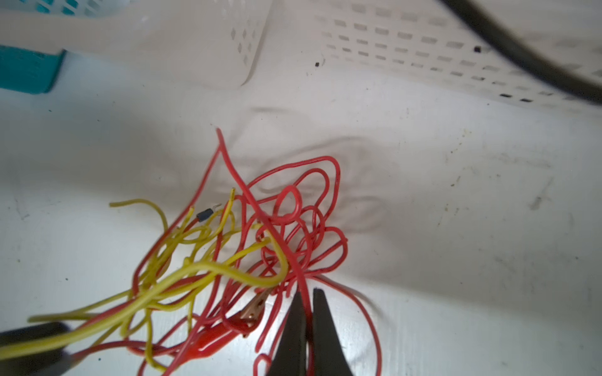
Can you see whether the spot at (286,40) or the spot at (454,117) is farther from the camera?
spot at (286,40)
Can you see whether the spot at (81,242) or the spot at (324,67) is farther from the camera?
spot at (81,242)
Can you see whether the spot at (108,189) or the spot at (527,96) is farther from the camera?
spot at (108,189)
How far are the spot at (324,67) and the spot at (527,96) from each other? [cm] Roughly is fine. Leave out the unit.
13
10 centimetres: is the spot at (391,159) farther than that from the camera?
Yes
Calculate the distance from the spot at (286,40) to the spot at (391,159). [cm] Roughly is fine. Leave out the unit.
13
How far off is the spot at (108,189) from the spot at (81,242)? [cm] Roughly is fine. Leave out the unit.
6
